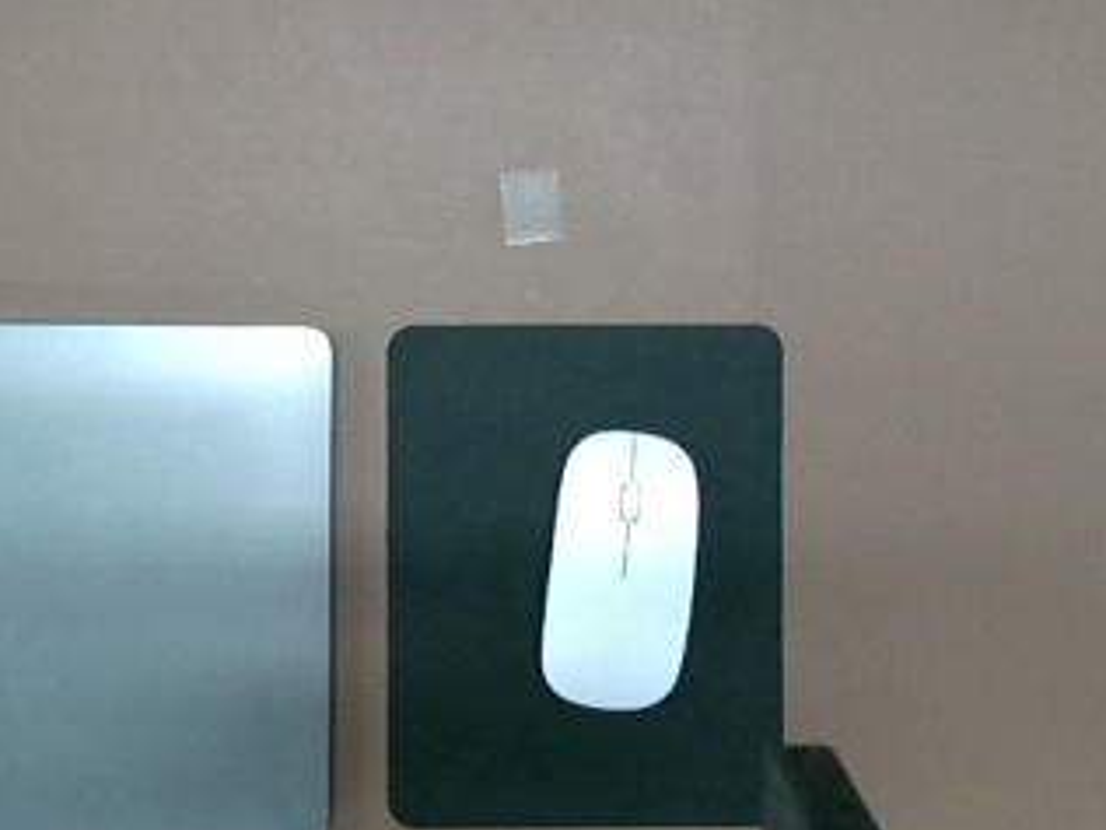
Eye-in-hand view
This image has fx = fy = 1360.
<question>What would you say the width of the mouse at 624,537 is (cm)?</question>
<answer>5.9 cm</answer>
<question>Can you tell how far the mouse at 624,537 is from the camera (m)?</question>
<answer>0.559 m</answer>
